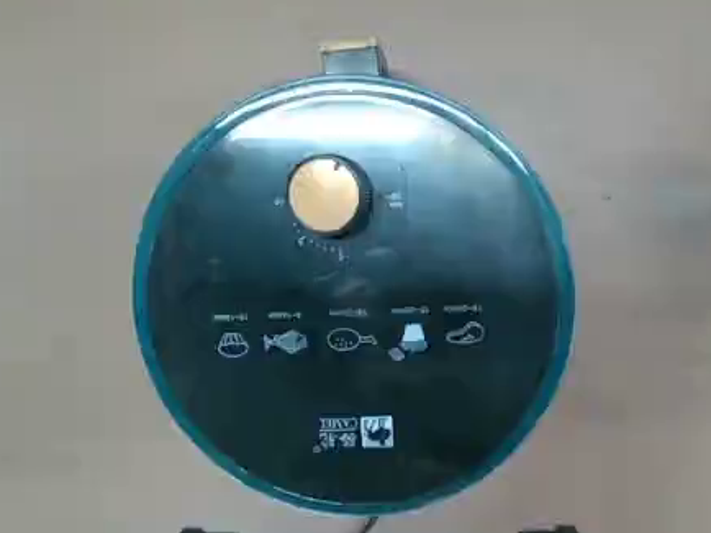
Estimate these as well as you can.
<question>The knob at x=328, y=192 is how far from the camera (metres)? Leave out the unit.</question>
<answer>0.266</answer>
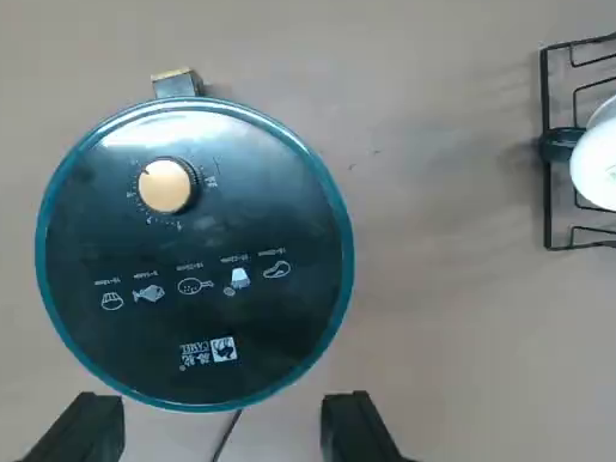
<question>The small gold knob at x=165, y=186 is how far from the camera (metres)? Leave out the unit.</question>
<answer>0.271</answer>
